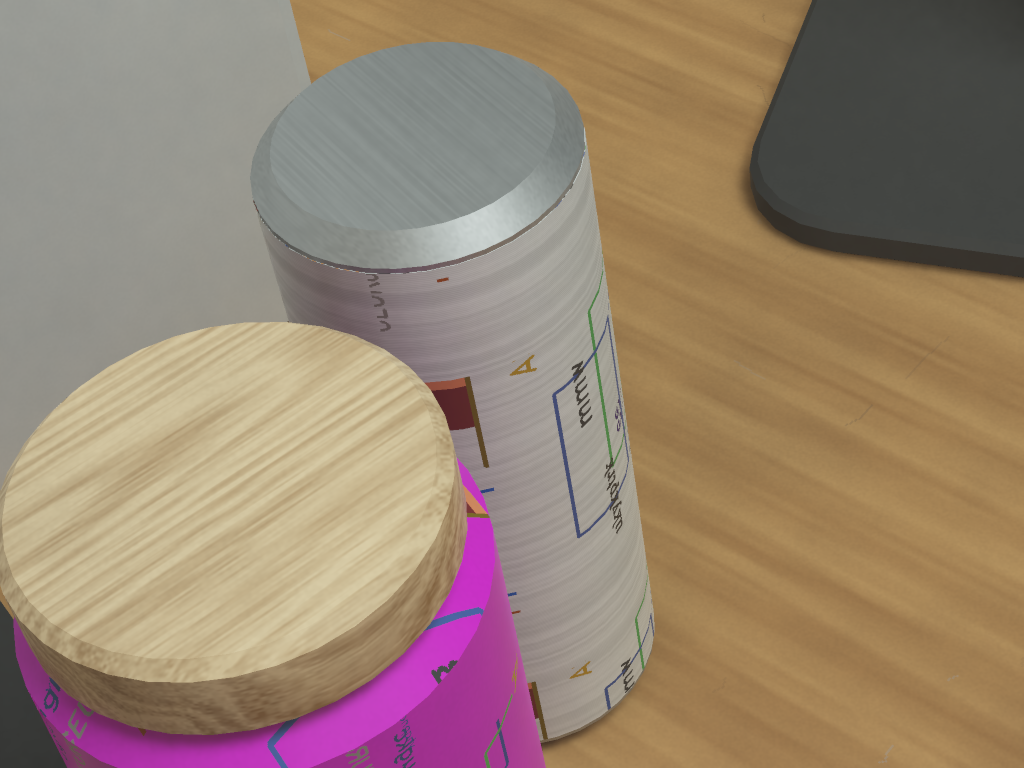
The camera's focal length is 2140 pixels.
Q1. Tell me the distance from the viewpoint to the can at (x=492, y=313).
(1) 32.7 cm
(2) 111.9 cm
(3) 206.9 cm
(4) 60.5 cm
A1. (1)

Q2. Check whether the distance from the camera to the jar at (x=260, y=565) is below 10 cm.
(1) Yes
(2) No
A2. (2)

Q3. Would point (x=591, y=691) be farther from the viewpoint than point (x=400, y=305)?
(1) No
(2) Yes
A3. (2)

